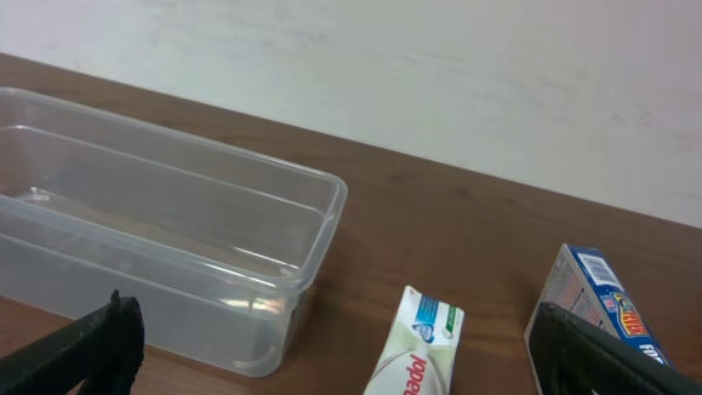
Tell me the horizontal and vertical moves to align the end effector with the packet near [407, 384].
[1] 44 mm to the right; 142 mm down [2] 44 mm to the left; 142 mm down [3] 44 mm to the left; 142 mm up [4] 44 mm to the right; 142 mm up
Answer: [1]
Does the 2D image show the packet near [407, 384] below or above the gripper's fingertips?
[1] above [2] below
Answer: [2]
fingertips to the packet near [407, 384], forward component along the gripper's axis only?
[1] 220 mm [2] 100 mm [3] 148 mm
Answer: [2]
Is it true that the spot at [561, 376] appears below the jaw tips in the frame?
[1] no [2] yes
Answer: [2]
